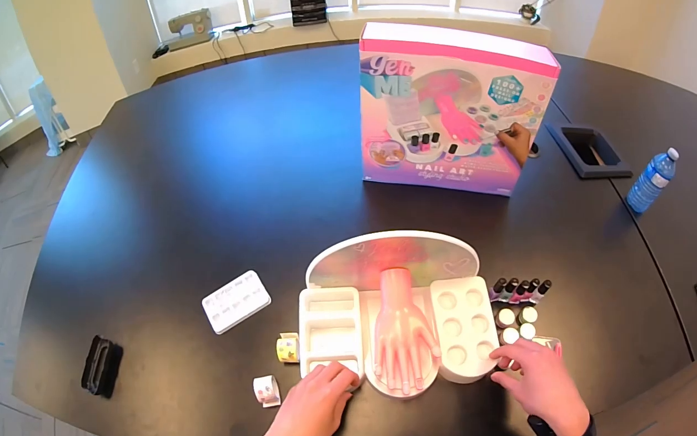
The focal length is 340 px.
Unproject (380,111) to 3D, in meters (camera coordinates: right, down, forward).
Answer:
(0.051, -0.179, 0.549)

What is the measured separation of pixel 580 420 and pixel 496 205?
0.477 m

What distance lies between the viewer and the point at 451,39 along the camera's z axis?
0.447 metres

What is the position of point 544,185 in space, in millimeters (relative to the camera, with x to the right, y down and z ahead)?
(441, -80, 680)

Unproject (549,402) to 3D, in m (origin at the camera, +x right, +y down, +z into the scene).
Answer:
(0.226, 0.209, 0.297)

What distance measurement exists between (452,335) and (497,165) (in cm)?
32.8

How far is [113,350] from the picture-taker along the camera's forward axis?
0.494 m

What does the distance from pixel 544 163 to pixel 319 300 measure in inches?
24.25

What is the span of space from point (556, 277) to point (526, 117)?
294 millimetres

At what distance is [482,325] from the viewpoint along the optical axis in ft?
1.493

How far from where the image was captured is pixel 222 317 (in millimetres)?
527

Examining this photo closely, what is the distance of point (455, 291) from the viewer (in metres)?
0.492

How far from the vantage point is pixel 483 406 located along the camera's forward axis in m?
0.434

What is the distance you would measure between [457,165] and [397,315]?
0.314 m

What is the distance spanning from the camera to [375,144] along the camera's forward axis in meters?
0.612

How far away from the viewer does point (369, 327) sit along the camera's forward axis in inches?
19.19

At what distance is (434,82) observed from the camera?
1.608 ft

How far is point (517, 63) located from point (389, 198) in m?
0.373
